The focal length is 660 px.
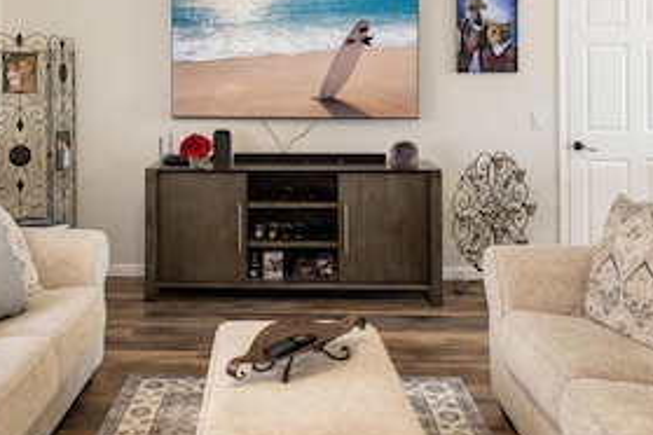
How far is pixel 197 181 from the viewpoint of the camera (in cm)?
406

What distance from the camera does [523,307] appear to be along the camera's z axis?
2666 millimetres

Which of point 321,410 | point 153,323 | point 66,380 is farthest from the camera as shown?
point 153,323

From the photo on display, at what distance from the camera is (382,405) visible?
6.04 feet

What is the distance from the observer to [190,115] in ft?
14.3

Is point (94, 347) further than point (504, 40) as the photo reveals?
No

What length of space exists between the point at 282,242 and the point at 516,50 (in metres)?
2.00

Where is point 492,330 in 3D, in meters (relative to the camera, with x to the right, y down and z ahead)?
(0.64, 0.42, 2.78)

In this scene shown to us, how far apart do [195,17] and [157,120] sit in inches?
29.6

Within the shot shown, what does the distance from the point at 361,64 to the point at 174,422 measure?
258cm

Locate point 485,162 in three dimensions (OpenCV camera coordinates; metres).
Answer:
(1.05, -0.39, 4.52)

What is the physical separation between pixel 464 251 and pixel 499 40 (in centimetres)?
141

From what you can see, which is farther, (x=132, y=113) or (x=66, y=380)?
(x=132, y=113)

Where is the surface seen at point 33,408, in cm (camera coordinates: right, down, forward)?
(-91, 58, 211)

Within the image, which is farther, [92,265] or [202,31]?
[202,31]

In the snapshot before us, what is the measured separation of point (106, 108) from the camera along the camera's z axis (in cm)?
438

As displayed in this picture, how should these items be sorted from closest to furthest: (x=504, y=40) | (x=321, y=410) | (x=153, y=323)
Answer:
(x=321, y=410) → (x=153, y=323) → (x=504, y=40)

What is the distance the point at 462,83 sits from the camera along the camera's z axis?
4442 mm

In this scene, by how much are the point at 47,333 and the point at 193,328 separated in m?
1.39

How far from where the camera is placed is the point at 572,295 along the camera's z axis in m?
2.67

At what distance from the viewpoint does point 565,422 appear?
201cm

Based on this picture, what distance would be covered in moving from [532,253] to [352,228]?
155 cm

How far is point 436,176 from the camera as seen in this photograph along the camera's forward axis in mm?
4036
